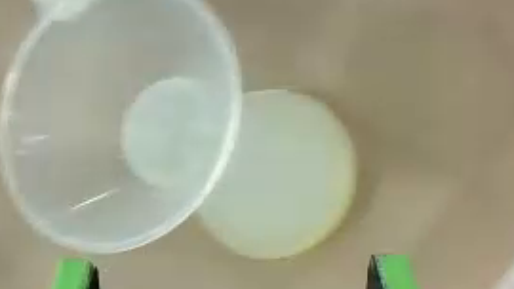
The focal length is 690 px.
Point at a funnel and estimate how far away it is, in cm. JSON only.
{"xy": [130, 132], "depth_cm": 29.1}
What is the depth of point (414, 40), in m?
0.42
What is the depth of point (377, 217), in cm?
41.0
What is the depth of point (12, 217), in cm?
50.2
